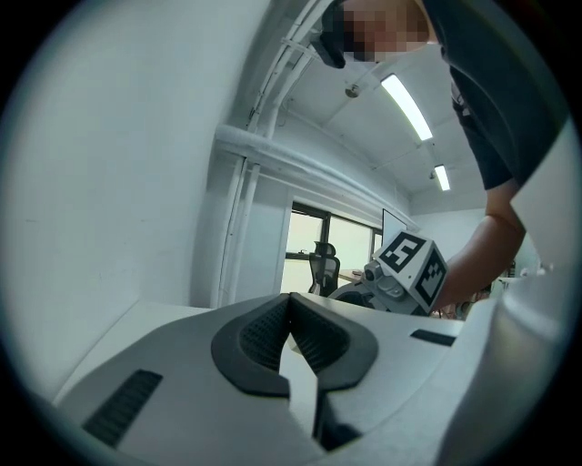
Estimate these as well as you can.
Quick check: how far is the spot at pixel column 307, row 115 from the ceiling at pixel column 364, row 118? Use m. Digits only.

0.94

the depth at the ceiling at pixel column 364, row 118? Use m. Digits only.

1.72

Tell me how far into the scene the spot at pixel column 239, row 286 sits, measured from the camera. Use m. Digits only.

1.59

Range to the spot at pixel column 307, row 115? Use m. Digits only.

1.86

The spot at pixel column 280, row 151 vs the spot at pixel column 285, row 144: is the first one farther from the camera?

No

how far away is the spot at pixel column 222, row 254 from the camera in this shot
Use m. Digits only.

1.28

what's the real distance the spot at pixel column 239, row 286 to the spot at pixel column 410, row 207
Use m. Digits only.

5.24

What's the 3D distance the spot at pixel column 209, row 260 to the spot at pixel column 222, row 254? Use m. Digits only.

0.29

